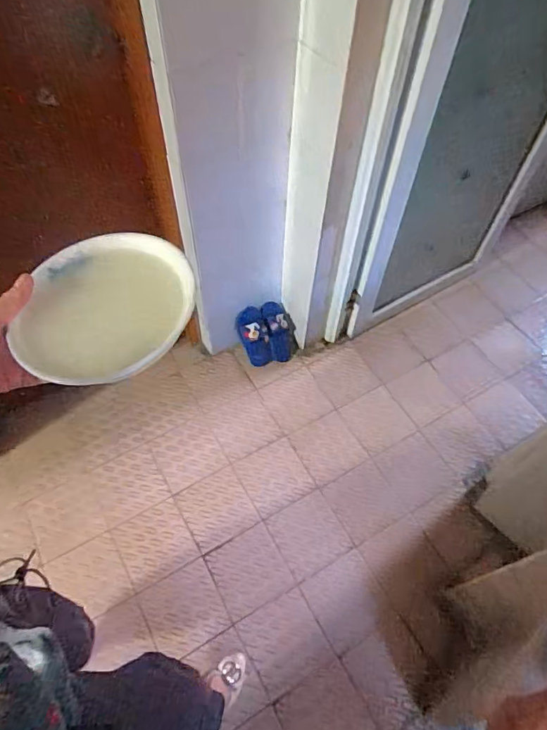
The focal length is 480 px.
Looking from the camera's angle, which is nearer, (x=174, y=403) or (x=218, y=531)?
(x=218, y=531)

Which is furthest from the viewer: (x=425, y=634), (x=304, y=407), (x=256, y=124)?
(x=304, y=407)

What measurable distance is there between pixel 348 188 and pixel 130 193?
55.9cm

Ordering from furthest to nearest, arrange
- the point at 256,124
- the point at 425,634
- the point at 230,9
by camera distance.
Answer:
the point at 425,634, the point at 256,124, the point at 230,9

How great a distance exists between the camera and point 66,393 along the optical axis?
5.243ft

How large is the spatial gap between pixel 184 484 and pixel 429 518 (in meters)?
0.74

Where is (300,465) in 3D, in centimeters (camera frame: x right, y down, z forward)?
(8.5, 31.2, 148.4)

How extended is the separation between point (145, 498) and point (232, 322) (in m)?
0.60

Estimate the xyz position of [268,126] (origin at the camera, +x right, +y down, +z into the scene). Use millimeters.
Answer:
(-11, -546, 1096)

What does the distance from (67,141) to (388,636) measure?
140.9cm

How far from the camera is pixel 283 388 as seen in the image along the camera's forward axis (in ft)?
5.26

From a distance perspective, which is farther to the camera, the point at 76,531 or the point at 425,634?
the point at 76,531

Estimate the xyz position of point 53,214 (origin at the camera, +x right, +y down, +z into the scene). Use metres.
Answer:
(-0.525, -0.360, 1.145)

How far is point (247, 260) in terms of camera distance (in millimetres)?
1423

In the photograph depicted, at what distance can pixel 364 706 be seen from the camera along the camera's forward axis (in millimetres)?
1142

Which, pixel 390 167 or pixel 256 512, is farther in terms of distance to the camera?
pixel 256 512

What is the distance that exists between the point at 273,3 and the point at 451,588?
4.570ft

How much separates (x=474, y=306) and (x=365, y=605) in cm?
112.4

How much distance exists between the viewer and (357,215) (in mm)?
1353

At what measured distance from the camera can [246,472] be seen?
4.819 feet

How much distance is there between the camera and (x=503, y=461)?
1.47m

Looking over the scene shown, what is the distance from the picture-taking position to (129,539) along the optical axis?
1364 millimetres

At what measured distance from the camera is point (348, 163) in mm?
1225
